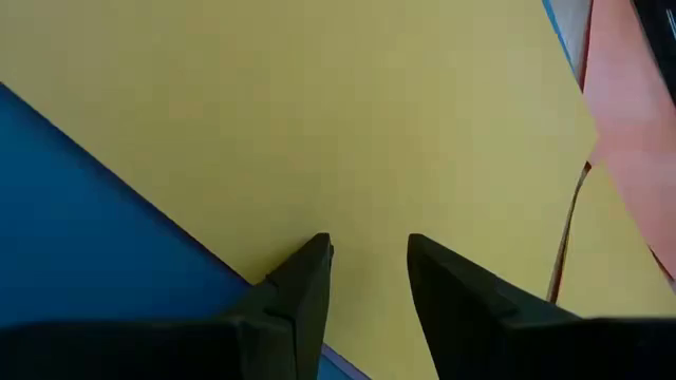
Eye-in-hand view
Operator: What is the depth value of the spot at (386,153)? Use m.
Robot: 0.127
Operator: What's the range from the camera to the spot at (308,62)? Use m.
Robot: 0.109
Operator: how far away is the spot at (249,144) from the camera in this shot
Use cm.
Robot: 9.5
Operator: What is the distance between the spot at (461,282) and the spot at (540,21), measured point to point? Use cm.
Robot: 22.1
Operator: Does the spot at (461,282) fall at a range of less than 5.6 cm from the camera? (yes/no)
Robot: no
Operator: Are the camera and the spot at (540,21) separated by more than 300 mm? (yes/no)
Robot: no
